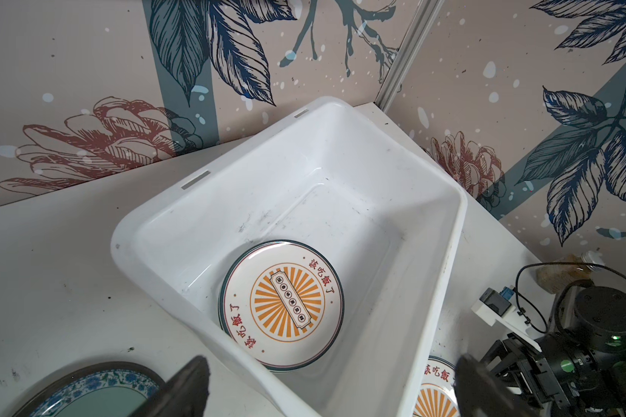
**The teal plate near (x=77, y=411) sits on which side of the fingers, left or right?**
The teal plate near (x=77, y=411)? left.

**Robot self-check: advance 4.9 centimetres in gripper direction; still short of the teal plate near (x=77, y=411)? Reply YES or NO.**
YES.

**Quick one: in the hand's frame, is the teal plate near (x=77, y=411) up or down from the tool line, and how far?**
Move the gripper 19.5 centimetres down.

